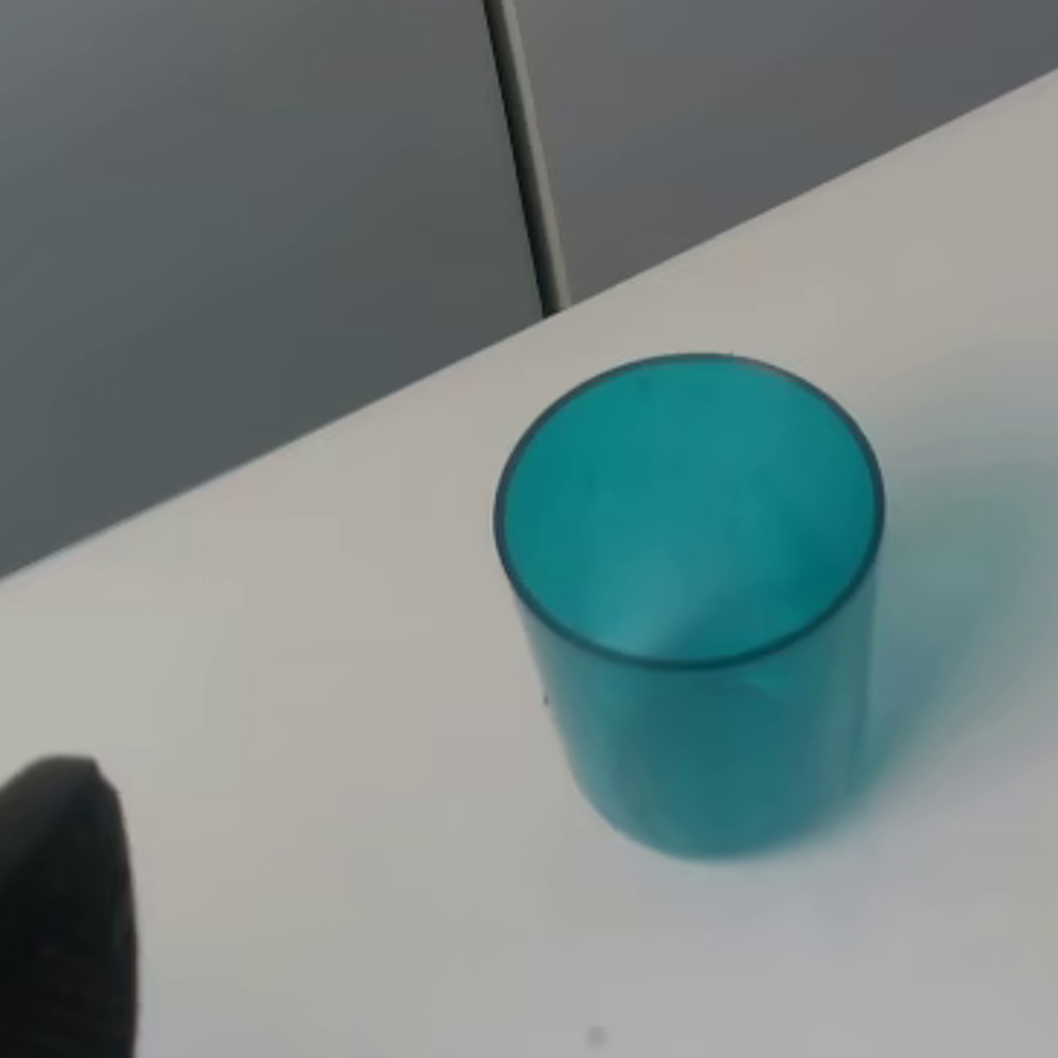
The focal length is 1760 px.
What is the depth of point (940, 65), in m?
0.70
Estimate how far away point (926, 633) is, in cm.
38.7
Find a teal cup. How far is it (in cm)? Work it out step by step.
Position in the image: (691, 500)
Endpoints: (640, 364), (797, 834)
Apparent size = √((797 − 640)² + (834 − 364)²) = 496 px
Real size ≈ 10.0 cm
Distance = focal length × real size ÷ apparent size = 1760 × 10.0 ÷ 496 = 35.5 cm
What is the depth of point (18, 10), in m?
0.49
